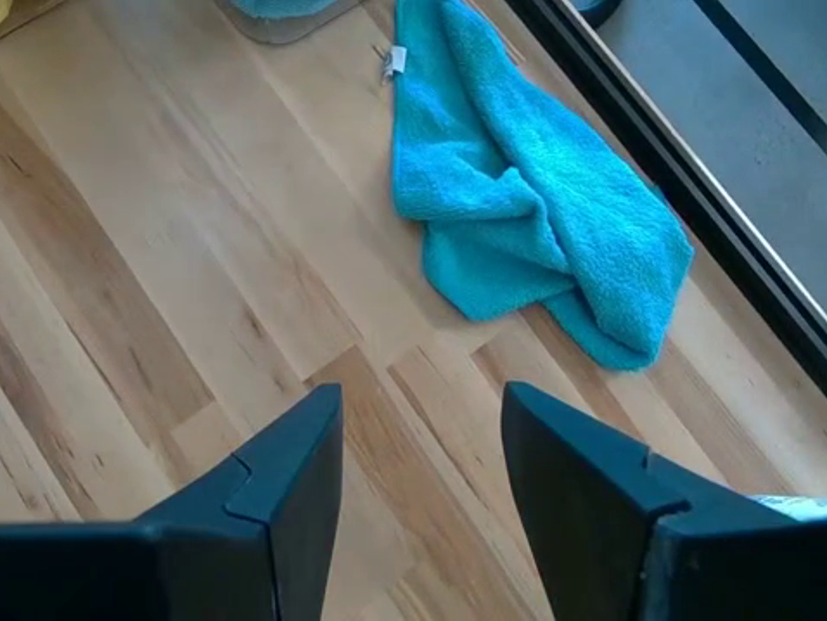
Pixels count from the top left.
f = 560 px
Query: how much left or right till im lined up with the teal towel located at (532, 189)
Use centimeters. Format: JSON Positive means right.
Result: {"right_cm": 7.9}
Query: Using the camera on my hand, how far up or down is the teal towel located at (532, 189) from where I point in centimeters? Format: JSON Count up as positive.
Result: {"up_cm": 0.7}
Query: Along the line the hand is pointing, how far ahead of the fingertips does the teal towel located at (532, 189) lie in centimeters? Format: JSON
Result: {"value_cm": 23.3}
